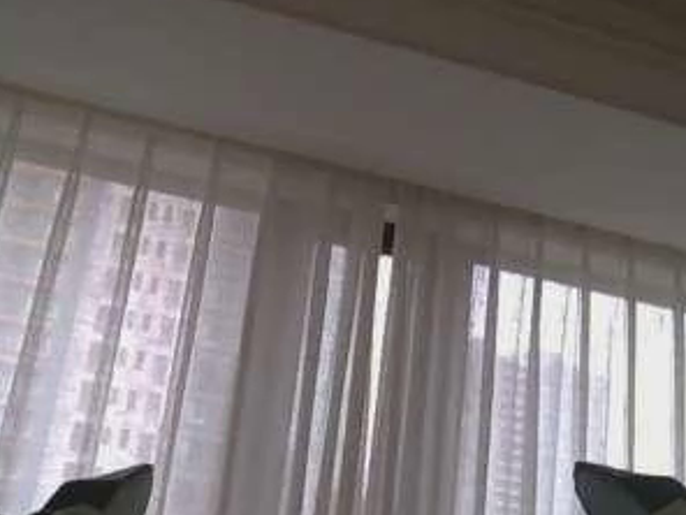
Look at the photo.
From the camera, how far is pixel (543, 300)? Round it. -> 286 cm
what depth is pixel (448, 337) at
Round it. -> 273 cm
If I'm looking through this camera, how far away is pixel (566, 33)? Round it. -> 201 cm
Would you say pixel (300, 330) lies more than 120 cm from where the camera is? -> yes
